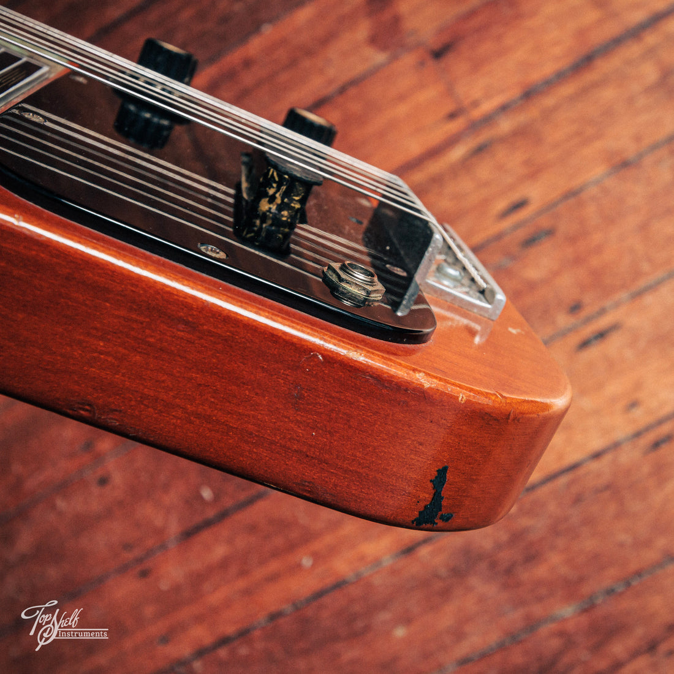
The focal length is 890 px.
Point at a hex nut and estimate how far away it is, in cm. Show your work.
Position in the image: (353, 283)
Opposite edges: (323, 270), (383, 296)
Size in pixels = √((383 - 323)² + (296 - 270)²) = 65 px
True size ≈ 1.4 cm
Depth = focal length · true size / size in pixels = 890 · 1.4 / 65 = 19.2 cm
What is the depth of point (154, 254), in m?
0.177
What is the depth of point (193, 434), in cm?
18.2
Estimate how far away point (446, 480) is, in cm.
19.3
